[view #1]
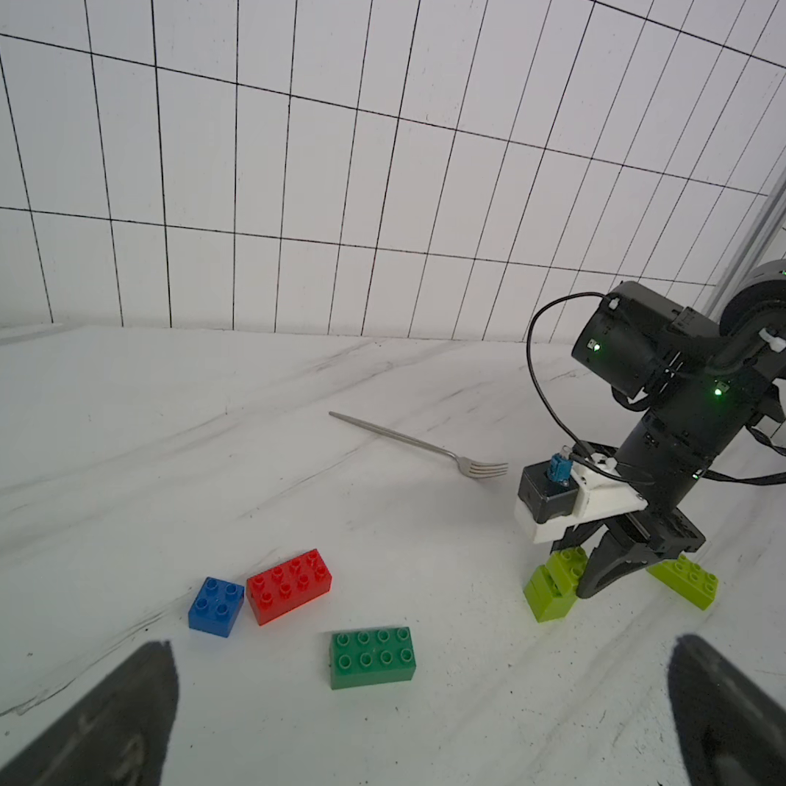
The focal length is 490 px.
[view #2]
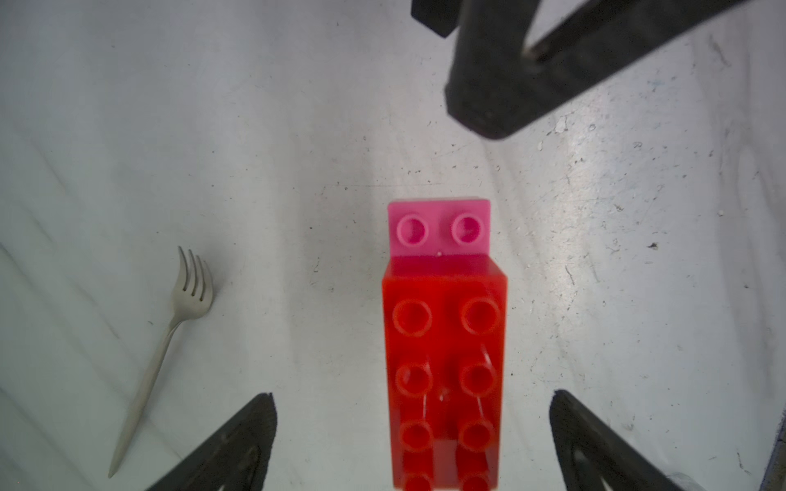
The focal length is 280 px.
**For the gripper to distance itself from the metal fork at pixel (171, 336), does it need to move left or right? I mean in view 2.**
Right.

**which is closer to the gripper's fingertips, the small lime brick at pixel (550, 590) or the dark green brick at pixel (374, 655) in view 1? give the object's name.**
The dark green brick.

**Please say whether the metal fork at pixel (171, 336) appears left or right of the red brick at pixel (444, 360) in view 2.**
Left.

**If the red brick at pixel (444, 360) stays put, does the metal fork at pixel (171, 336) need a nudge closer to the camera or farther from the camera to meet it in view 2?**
Closer.

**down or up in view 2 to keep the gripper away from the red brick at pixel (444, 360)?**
Down.

